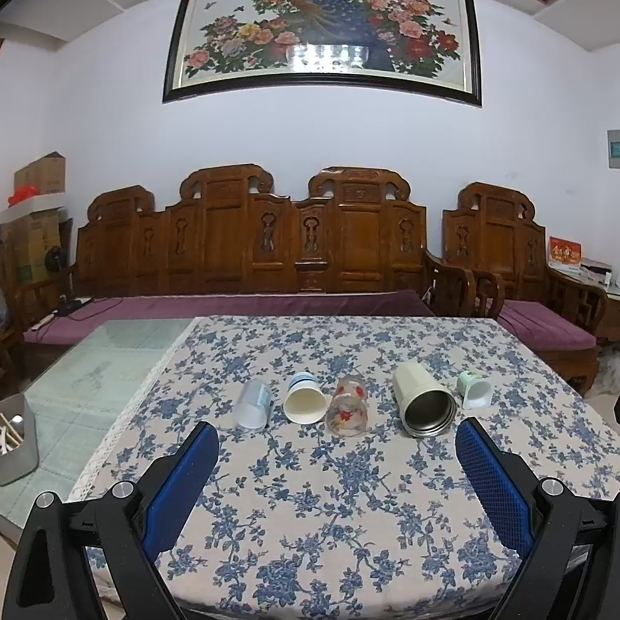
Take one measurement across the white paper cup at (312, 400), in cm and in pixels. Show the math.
Actual size ≈ 6.8 cm
Endpoints: (287, 394), (327, 404)
Size in the image = √((327 − 287)² + (404 − 394)²) = 41 px
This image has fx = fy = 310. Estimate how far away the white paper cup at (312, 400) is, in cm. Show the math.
Distance = focal length × actual size / size in the image = 310 × 6.8 / 41 = 51.4 cm
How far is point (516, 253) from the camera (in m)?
1.580
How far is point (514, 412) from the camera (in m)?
0.540
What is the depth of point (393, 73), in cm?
123.9
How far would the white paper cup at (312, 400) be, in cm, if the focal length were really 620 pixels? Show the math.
Distance = focal length × actual size / size in the image = 620 × 6.8 / 41 = 102.8 cm
